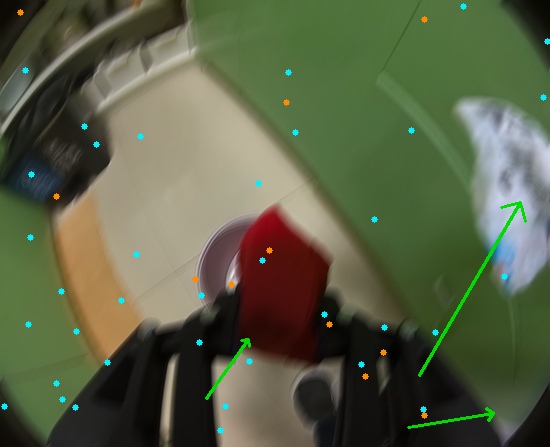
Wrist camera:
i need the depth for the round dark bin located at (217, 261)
42.8 cm
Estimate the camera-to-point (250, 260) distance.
8.1 cm
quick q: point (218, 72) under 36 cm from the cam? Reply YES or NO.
NO
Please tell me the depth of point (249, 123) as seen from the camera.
67.7 cm
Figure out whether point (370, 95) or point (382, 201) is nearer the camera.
point (370, 95)
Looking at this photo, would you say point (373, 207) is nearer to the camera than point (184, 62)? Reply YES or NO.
YES
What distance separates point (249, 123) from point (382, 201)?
52.0 cm
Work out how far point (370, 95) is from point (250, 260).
31.4 cm
